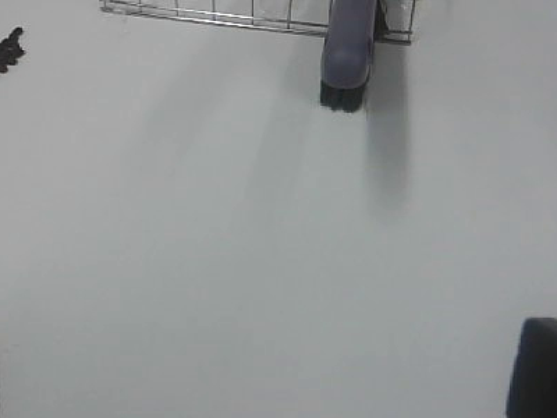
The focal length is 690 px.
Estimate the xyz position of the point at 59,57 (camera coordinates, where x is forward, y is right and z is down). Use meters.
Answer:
(0.625, -0.199, -0.138)

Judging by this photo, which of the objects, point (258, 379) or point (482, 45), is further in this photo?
point (482, 45)

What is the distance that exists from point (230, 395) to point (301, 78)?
0.306 m

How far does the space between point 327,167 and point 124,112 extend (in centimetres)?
17.8

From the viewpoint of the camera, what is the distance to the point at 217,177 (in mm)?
522

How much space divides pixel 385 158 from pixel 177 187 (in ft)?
0.528

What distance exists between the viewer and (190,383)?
40.5 centimetres

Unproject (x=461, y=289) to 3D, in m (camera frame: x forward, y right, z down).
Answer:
(0.456, 0.118, 0.051)

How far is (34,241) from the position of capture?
1.564 feet

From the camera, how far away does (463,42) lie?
0.650m

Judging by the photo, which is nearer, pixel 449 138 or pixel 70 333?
pixel 70 333

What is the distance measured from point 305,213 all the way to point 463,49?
254mm

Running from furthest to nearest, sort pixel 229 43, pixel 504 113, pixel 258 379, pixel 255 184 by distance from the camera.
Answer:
1. pixel 229 43
2. pixel 504 113
3. pixel 255 184
4. pixel 258 379

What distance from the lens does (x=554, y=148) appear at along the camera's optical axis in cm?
55.0

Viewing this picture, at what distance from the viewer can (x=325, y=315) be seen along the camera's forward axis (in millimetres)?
440

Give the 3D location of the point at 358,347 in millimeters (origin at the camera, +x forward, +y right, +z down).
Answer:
(424, 48, 83)

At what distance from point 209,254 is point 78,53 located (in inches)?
10.73

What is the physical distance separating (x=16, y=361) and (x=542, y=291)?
1.077 ft

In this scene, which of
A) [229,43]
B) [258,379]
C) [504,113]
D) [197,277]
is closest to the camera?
[258,379]

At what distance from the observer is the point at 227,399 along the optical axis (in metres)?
0.400

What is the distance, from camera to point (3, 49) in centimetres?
63.0

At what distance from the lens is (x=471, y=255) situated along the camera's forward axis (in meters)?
0.475

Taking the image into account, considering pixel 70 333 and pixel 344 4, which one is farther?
pixel 344 4
